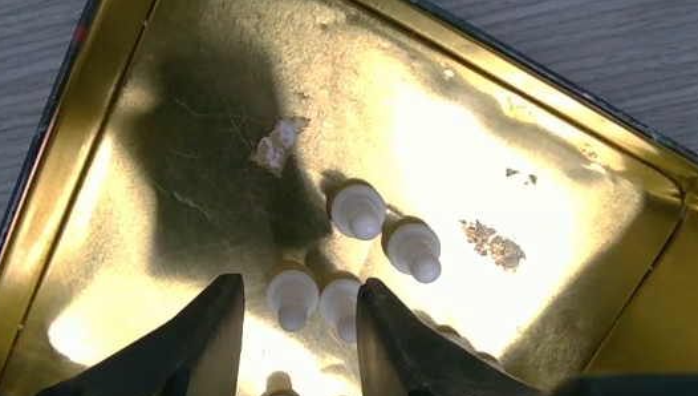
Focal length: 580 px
Find the distance between the point at (x=248, y=254) and the camera. Report lengths in centimetres. Return JSON.

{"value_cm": 17.2}

Calculate the distance from the point at (x=642, y=201) to the point at (x=165, y=388). Report lengths in centimetres. Return JSON.

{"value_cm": 15.9}

distance camera the point at (x=264, y=85)
Report lengths in centimetres. Return JSON.

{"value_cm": 16.2}

